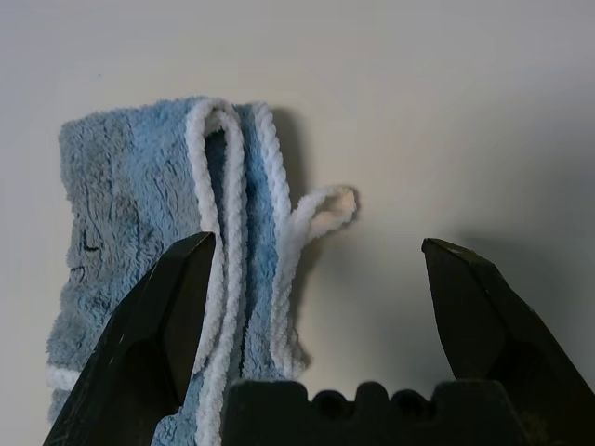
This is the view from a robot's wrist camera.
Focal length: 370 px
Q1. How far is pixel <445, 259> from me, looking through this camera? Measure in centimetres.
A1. about 11.0 centimetres

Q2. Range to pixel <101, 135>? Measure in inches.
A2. about 7.8 inches

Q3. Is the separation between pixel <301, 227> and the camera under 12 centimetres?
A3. no

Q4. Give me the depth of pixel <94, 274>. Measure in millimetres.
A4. about 192 millimetres

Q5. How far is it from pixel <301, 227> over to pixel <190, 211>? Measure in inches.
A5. about 2.1 inches

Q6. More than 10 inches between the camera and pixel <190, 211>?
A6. no

